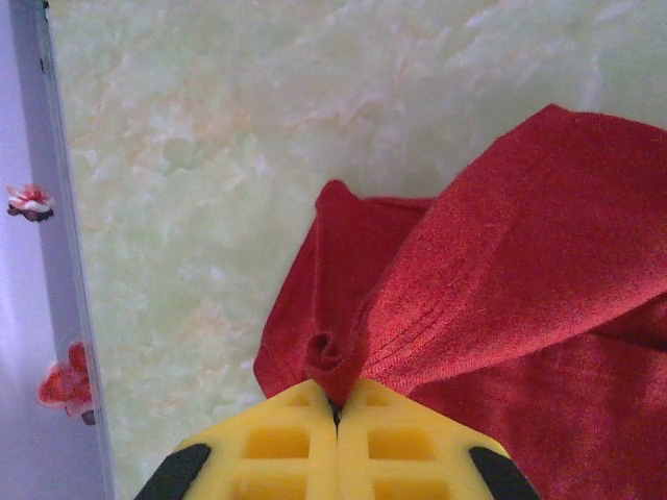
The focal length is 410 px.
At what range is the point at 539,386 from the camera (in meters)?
0.22

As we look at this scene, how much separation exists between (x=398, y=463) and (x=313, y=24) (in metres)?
0.29

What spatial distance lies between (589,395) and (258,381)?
0.656 ft

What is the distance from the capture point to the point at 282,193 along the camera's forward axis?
0.955ft

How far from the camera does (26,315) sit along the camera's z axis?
1.204 ft

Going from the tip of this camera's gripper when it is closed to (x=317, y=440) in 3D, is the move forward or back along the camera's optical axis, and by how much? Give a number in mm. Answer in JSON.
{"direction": "back", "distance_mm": 30}

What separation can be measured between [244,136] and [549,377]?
25.1 centimetres

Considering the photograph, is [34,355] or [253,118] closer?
[253,118]

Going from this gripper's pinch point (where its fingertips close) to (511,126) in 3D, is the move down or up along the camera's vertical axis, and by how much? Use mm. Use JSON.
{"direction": "up", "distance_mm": 103}

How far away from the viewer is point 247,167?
0.30 m

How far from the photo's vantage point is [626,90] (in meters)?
0.22

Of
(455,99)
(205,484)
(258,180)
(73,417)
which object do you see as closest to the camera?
(205,484)

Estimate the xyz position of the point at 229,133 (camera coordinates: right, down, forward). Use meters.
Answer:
(-0.077, -0.086, 0.304)

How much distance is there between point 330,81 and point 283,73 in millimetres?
37

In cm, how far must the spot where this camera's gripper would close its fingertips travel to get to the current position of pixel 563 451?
19.3

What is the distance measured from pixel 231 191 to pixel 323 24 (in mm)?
133

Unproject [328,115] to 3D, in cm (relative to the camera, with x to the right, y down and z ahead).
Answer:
(-0.3, -9.2, 27.9)

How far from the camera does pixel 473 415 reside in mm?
223

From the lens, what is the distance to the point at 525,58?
0.788ft

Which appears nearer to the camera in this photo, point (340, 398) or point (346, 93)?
point (340, 398)

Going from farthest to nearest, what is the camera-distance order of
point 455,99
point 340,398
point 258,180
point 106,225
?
1. point 106,225
2. point 258,180
3. point 455,99
4. point 340,398

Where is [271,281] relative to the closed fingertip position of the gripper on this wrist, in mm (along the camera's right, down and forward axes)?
(-46, -7, 199)

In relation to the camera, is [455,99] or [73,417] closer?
[455,99]

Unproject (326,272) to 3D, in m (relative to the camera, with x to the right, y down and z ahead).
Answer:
(-0.004, 0.014, 0.262)

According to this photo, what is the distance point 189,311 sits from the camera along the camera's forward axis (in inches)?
12.48

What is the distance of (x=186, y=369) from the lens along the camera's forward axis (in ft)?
1.04

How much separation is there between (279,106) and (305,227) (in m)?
0.09
